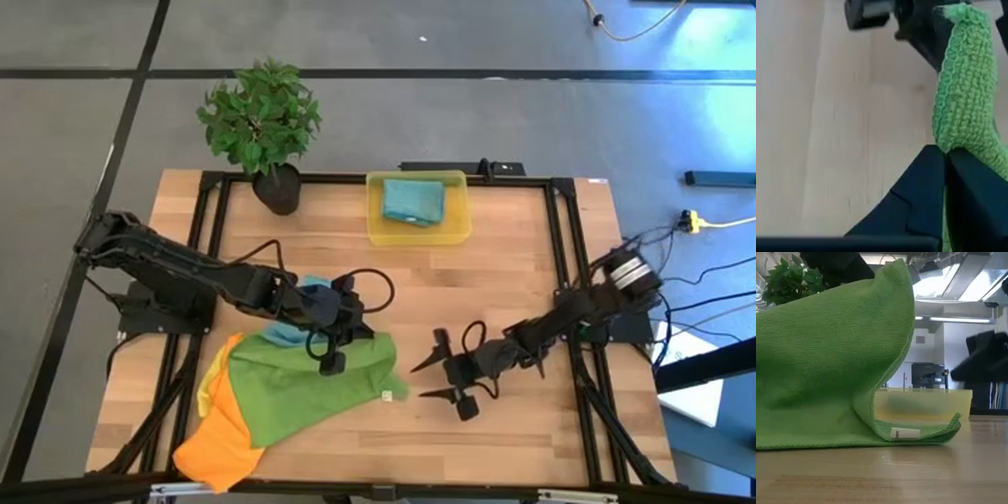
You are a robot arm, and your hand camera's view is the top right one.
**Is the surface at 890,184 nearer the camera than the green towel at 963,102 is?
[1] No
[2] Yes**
1

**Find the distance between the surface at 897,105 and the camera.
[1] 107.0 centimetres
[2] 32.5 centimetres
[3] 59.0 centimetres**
2

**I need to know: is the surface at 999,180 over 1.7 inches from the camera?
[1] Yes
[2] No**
1

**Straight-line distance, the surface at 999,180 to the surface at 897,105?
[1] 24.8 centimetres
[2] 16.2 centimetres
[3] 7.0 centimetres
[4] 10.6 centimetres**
1

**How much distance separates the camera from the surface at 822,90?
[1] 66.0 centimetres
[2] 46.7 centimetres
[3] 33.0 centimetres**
3

